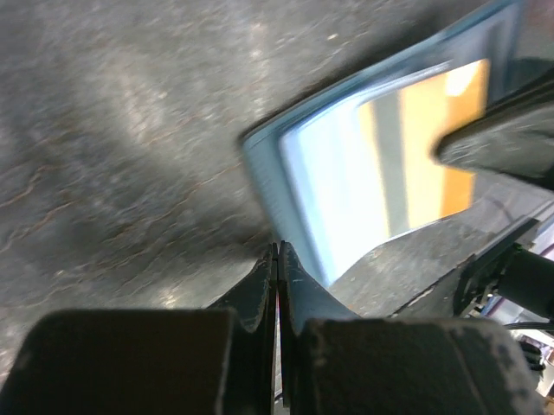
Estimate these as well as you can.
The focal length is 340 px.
Camera-to-surface at (321, 40) range? Measure in centimeters.
=> ~13 cm
Is the surface at (17, 336) farther from the camera than the surface at (45, 44), or is it the other way around?
=> the surface at (17, 336)
Checking: how far is the surface at (428, 357) from the surface at (321, 40)? Measure in centimeters.
=> ~12 cm
